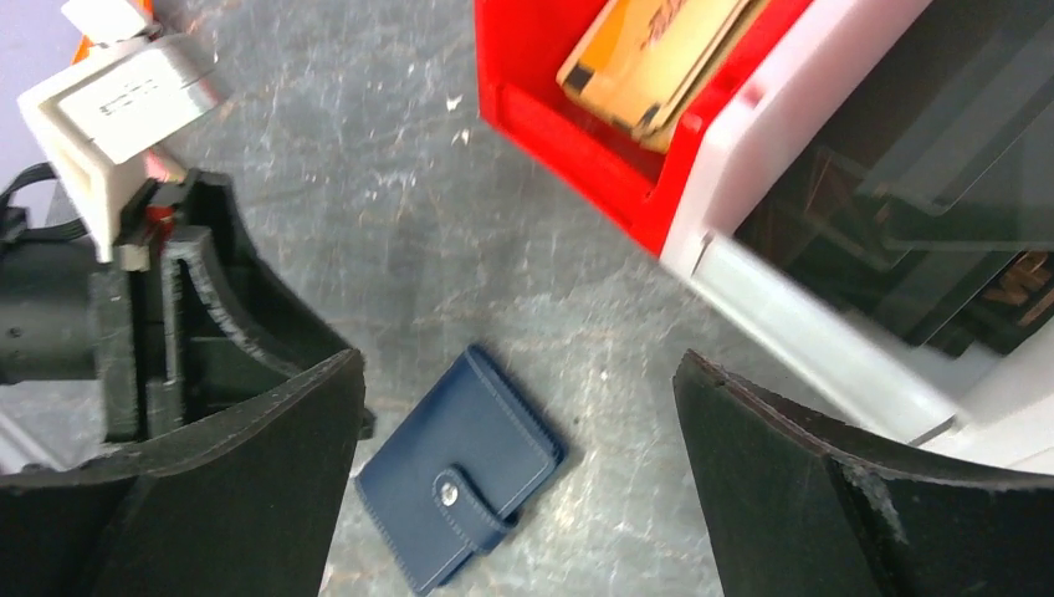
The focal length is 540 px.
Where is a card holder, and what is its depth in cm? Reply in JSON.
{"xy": [470, 457], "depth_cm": 26.1}
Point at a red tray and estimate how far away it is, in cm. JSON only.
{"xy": [630, 179], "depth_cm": 21.3}
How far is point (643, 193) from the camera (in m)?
0.209
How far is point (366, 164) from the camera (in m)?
0.346
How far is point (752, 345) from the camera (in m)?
0.225
